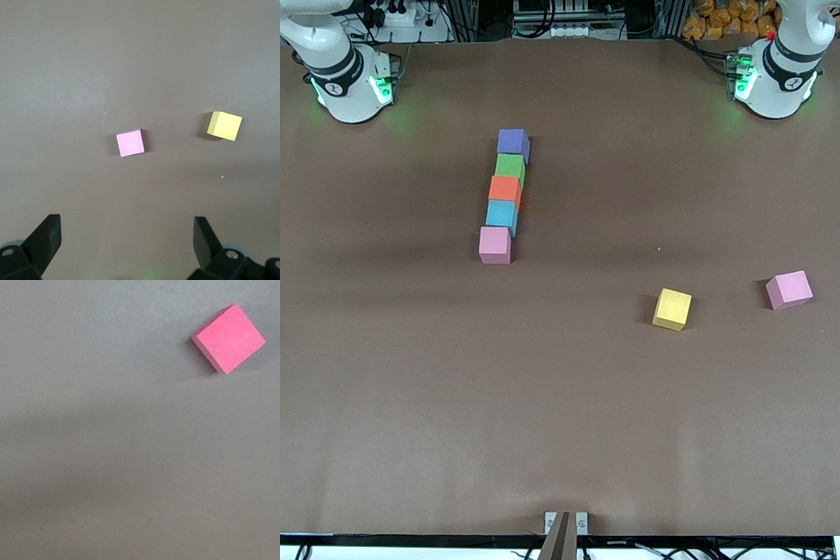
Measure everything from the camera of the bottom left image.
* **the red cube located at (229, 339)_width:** 6.5 cm.
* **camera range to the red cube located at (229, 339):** 51.2 cm.
